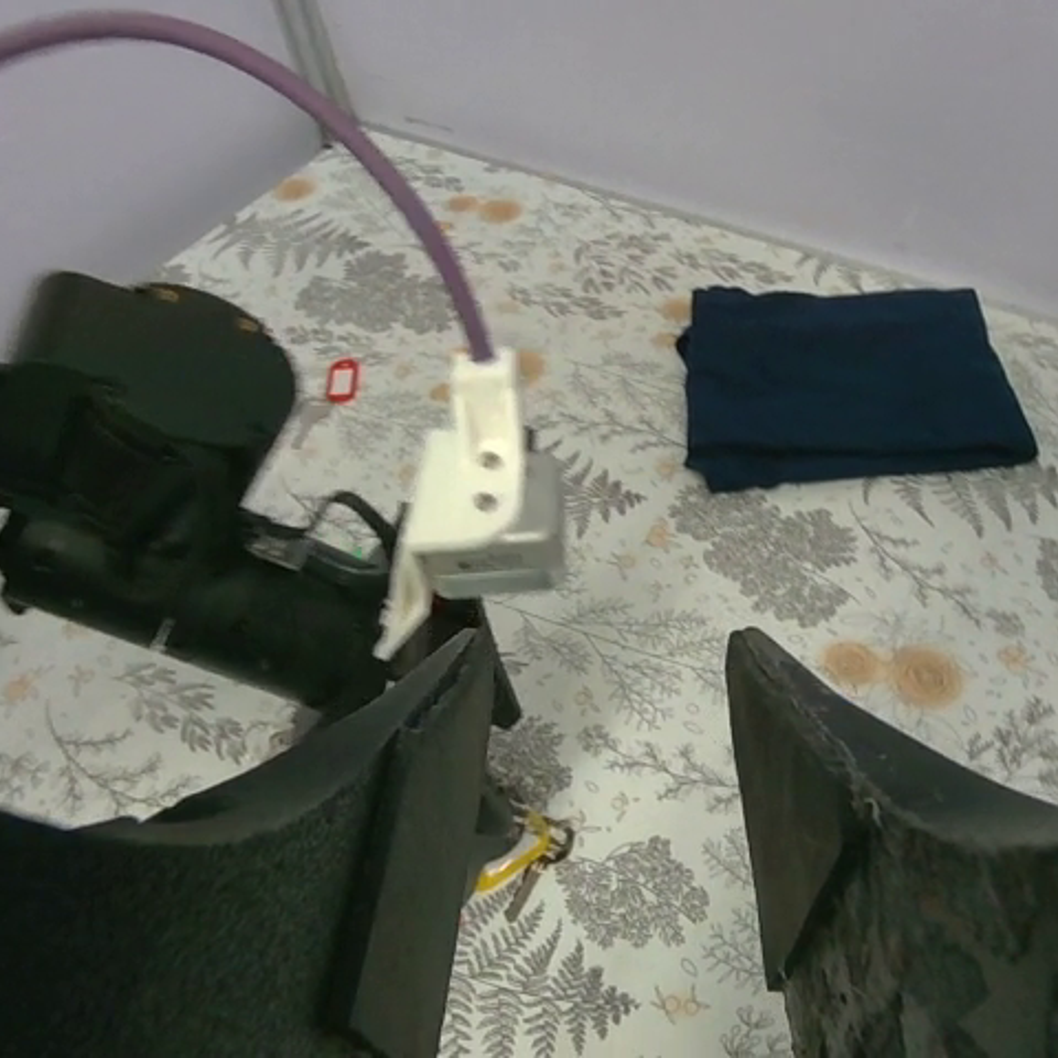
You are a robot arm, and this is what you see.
the dark blue cloth longest visible dimension	22 cm.
